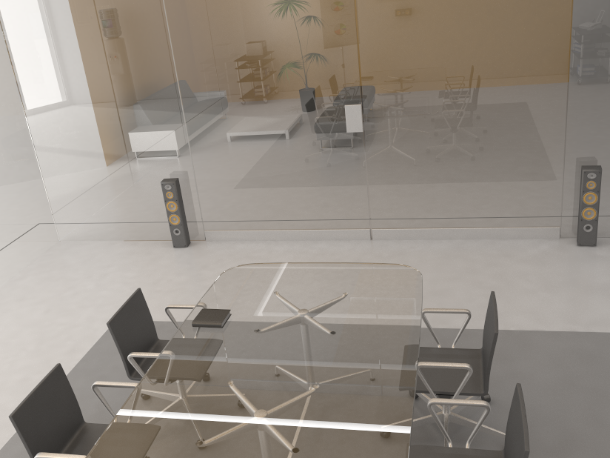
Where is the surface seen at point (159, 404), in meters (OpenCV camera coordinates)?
(-0.69, 0.83, 3.11)

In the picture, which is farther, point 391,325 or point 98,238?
point 98,238

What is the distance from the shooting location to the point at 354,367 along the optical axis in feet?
10.6

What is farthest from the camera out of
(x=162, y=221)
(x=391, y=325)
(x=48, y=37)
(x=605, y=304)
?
(x=162, y=221)

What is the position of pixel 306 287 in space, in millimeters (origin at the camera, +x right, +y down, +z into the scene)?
(7, 358, 4046)

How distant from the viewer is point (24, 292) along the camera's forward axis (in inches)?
239

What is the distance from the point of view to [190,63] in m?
6.02

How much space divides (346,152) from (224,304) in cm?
256

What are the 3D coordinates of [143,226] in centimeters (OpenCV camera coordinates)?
(-168, -3, 686)

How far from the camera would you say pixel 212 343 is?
3.56 meters

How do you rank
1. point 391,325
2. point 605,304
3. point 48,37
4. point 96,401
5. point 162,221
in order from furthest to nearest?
point 162,221 > point 48,37 > point 605,304 > point 96,401 > point 391,325

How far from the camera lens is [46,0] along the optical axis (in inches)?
240

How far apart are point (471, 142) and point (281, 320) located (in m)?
2.90

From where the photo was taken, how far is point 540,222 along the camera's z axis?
593cm

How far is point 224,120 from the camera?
618 centimetres

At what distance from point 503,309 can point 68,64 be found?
4560 millimetres

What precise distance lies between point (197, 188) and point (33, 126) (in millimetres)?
1801

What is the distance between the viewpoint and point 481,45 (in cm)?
544

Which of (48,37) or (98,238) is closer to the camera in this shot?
(48,37)

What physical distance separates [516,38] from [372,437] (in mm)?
3840

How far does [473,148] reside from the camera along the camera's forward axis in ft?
19.0

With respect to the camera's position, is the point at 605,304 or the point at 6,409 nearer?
the point at 6,409

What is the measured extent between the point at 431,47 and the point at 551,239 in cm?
205
